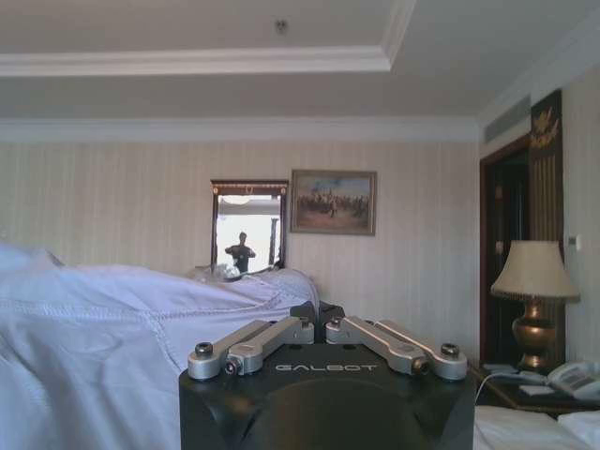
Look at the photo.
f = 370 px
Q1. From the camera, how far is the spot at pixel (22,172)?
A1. 377 centimeters.

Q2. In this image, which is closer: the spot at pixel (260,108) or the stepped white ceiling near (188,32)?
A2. The stepped white ceiling near (188,32).

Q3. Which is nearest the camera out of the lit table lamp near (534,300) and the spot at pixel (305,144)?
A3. The lit table lamp near (534,300).

